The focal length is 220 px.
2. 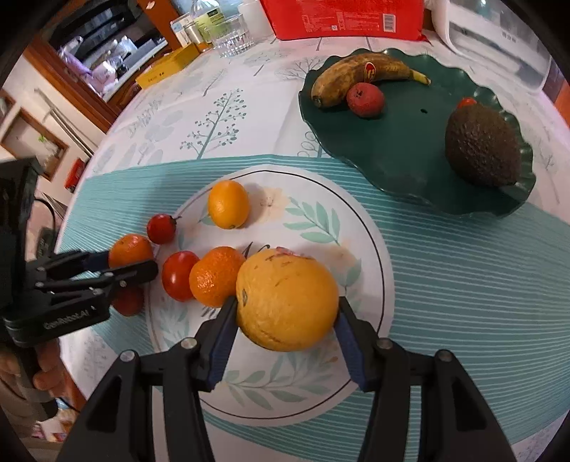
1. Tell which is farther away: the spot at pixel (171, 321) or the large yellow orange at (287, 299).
spot at pixel (171, 321)
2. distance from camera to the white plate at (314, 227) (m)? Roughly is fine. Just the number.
0.15
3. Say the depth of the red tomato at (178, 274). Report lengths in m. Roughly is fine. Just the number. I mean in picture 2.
0.14
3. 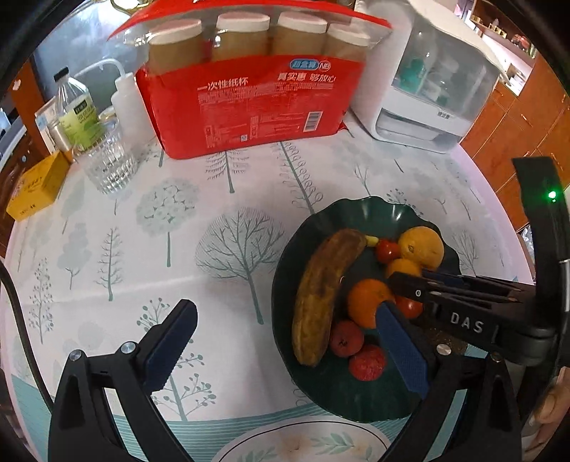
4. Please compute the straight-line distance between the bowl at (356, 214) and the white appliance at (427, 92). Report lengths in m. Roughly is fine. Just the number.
0.27
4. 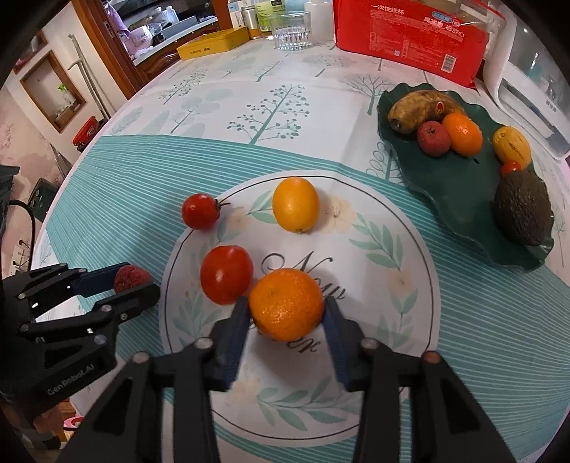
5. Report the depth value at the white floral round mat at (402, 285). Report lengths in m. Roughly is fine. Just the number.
0.13
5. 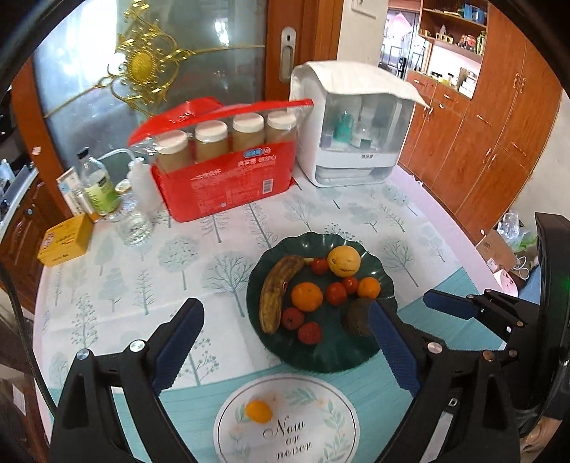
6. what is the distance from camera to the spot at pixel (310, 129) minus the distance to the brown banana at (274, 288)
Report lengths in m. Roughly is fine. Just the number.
0.10
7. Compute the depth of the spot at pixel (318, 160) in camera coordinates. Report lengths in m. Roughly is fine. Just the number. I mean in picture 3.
0.30
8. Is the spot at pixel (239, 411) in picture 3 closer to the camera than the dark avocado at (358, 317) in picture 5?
Yes
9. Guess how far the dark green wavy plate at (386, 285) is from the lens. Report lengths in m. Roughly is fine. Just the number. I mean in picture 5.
0.34
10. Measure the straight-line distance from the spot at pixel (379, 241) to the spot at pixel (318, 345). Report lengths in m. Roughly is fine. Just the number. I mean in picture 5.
0.25
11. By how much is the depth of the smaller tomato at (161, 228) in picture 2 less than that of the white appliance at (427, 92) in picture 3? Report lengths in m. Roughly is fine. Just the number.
0.08
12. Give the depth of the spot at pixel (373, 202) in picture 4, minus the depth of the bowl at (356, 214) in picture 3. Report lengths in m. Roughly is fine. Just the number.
-0.08
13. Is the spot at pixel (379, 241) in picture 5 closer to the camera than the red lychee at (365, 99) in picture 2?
No
